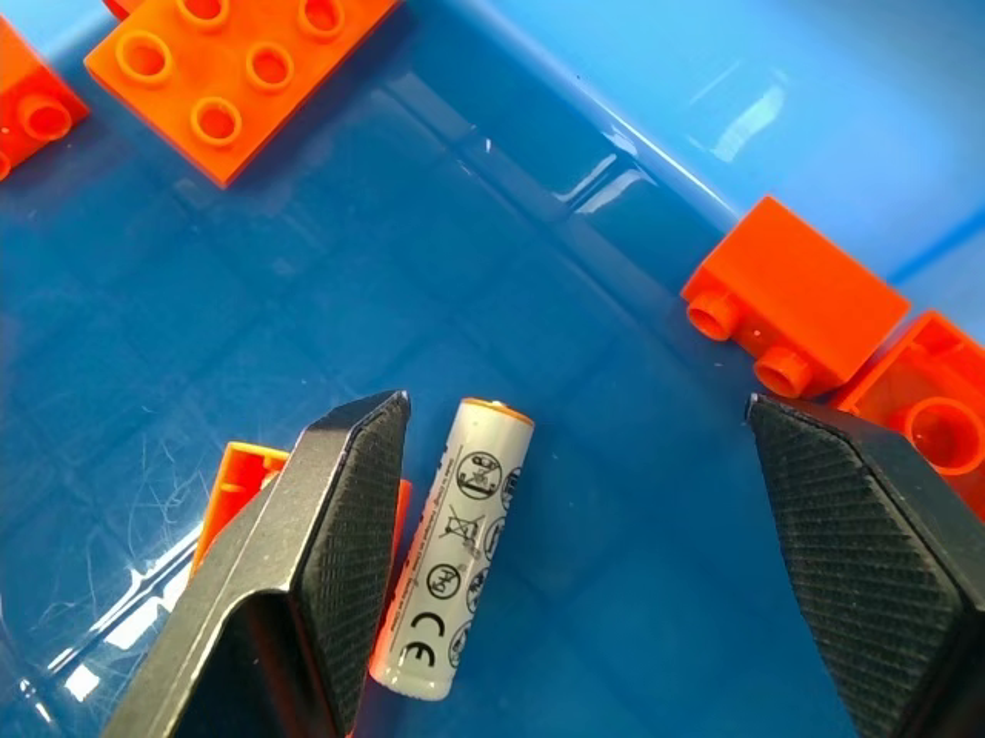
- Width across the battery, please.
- 1.4 cm
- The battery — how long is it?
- 5.0 cm
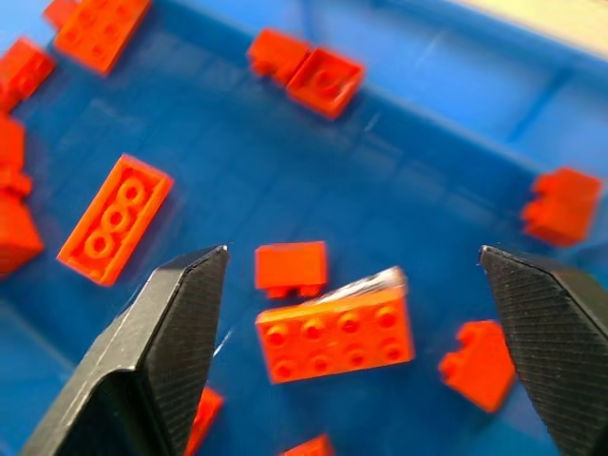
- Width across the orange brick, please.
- 2.7 cm
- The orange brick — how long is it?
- 5.8 cm
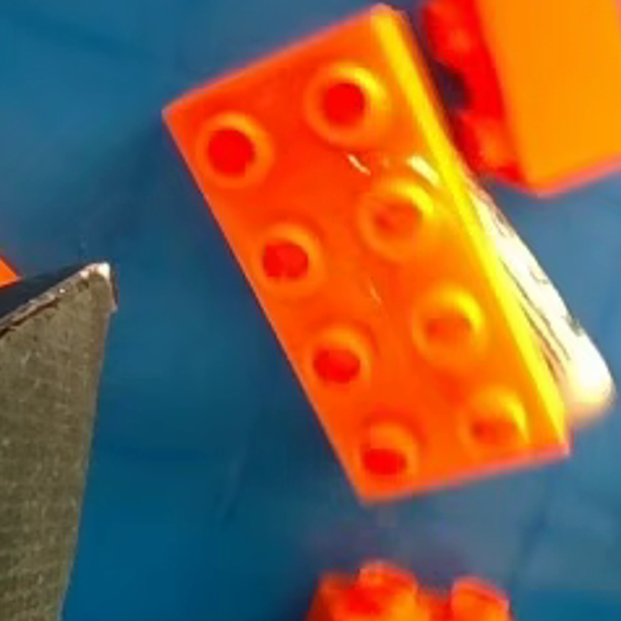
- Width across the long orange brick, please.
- 3.3 cm
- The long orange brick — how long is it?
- 6.1 cm
